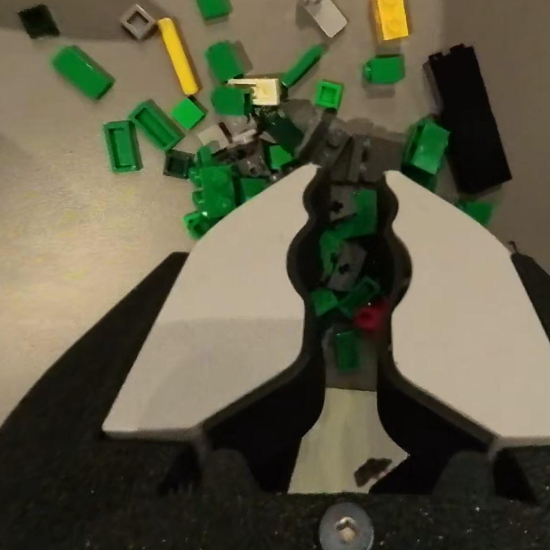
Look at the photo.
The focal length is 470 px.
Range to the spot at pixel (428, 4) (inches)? The distance between the lens and the spot at pixel (428, 4) is 5.5 inches.
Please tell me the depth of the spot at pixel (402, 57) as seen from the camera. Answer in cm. The camera is separated from the spot at pixel (402, 57) by 14.5 centimeters.
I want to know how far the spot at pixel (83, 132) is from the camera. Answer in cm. The camera is separated from the spot at pixel (83, 132) by 16.0 centimeters.
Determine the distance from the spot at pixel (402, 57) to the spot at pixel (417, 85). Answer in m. In the real scene, the spot at pixel (402, 57) and the spot at pixel (417, 85) are separated by 0.011 meters, point to point.
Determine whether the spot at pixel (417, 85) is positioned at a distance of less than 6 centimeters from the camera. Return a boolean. False
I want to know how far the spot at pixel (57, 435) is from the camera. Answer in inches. The spot at pixel (57, 435) appears at a camera distance of 2.8 inches.
